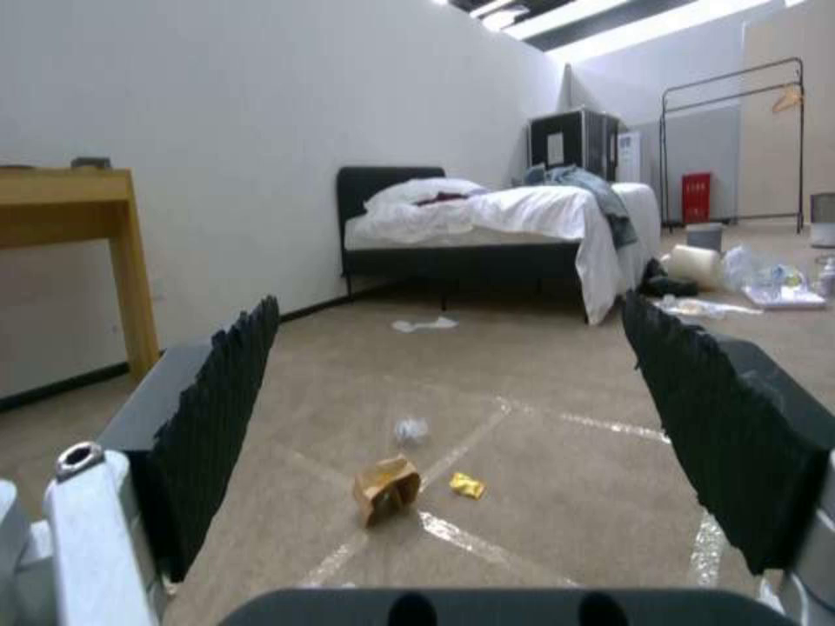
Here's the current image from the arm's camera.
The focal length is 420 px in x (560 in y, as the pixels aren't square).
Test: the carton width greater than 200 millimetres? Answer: No
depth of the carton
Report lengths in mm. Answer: Around 966 millimetres
